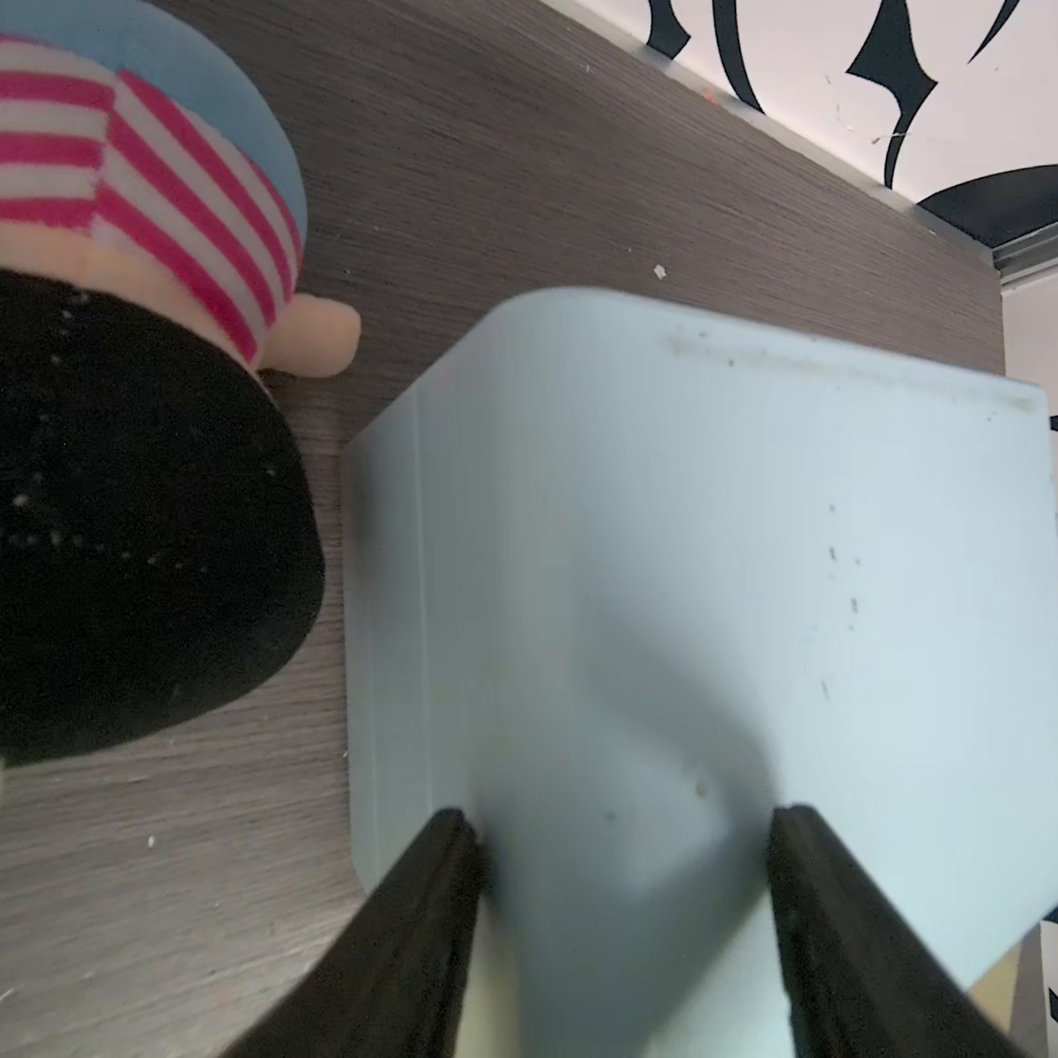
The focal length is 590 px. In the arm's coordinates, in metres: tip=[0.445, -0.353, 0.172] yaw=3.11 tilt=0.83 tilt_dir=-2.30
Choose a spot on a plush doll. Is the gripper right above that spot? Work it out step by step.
Plush doll: at (36, 548)
Going straight down, the gripper lands at: (611, 845)
Offset right in the image ≈ -0.080 m
Offset up in the image ≈ 0.045 m
Image right, in the arm's axes = (cos(yaw), sin(yaw)) = (cos(3.11), sin(3.11)) = (-1.000, 0.032)
Image up, in the arm's axes = (-sin(yaw), cos(yaw)) = (-0.032, -1.000)
Move = offset right · image right + offset up · image up = -0.080 · (-1.000, 0.032) + 0.045 · (-0.032, -1.000) = (0.079, -0.048) m
Goal = tip + move = (0.445, -0.353) + (0.079, -0.048) = (0.524, -0.401) m
Distance to move = √(0.079² + (-0.048)²) = 0.092 m
Lined up (within 0.02 m)? 0.092 ≥ 0.02, so no
